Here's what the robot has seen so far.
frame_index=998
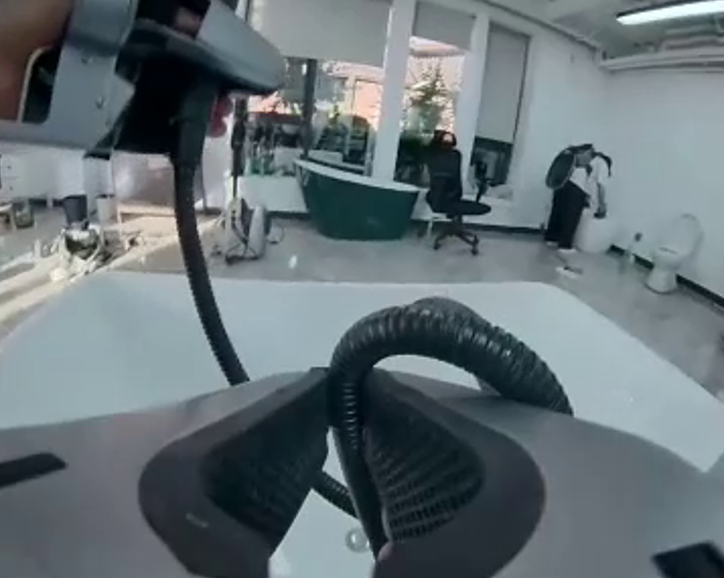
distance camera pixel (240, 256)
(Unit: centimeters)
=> Close to 217 centimetres.
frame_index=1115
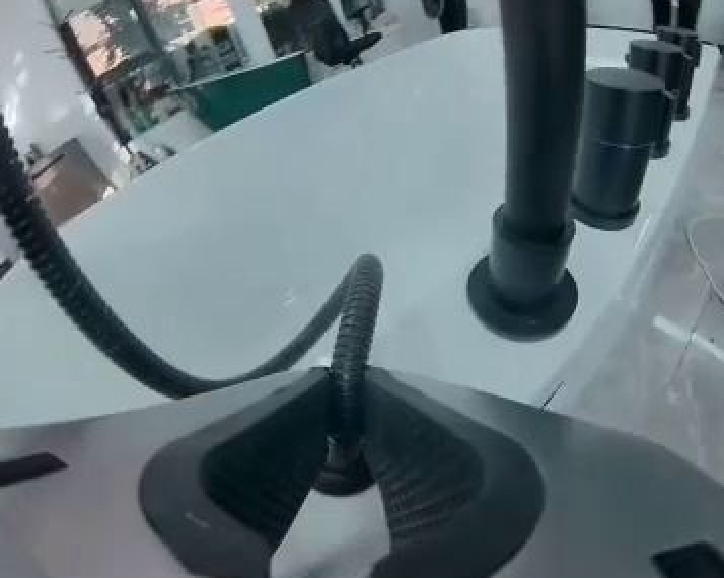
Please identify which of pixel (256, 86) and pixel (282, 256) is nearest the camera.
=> Pixel (282, 256) is closest.
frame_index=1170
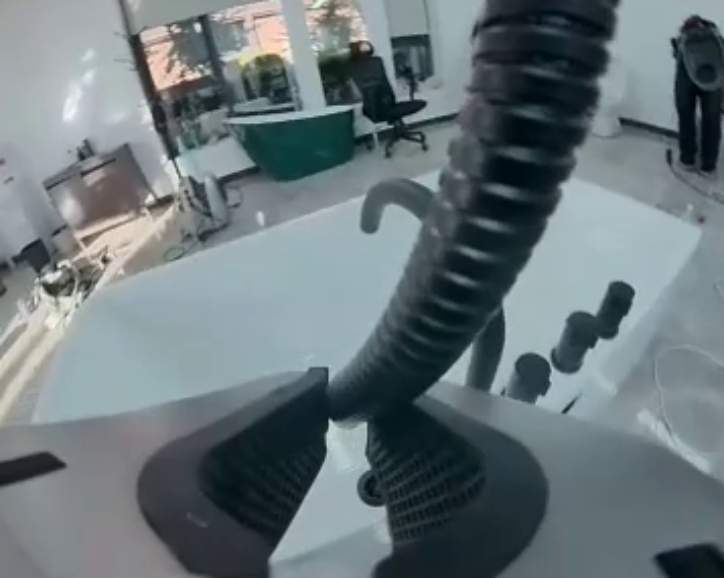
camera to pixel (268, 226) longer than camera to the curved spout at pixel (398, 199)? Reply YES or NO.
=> YES
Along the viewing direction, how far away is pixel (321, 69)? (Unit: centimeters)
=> Estimated at 275 centimetres.
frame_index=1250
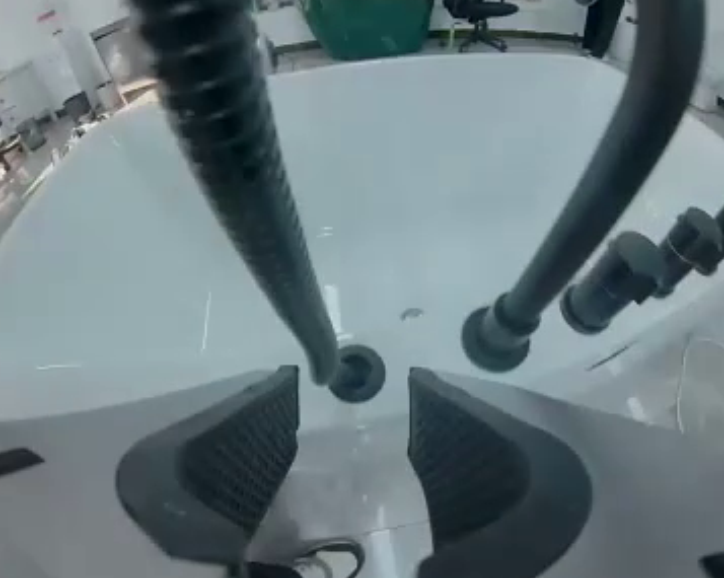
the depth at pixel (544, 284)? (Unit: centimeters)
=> 15 centimetres.
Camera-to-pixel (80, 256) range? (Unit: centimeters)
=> It's 47 centimetres away.
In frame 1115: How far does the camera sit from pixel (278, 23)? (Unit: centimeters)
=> Roughly 231 centimetres from the viewpoint.
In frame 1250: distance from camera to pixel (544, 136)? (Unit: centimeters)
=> Pixel (544, 136) sits about 77 centimetres away.
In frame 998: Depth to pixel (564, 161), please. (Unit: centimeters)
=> That's 301 centimetres.
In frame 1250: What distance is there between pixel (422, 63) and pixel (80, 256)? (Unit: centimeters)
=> 88 centimetres
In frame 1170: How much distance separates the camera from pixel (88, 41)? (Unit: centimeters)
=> Estimated at 156 centimetres.
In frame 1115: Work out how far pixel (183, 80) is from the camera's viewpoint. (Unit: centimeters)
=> I'd estimate 227 centimetres.
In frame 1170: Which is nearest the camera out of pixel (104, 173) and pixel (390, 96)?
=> It's pixel (104, 173).
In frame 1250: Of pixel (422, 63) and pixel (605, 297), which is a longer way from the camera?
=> I think pixel (422, 63).
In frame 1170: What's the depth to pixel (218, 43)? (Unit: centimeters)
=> Pixel (218, 43) sits about 221 centimetres away.
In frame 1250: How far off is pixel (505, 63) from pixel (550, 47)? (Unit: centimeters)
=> Best guess: 297 centimetres.
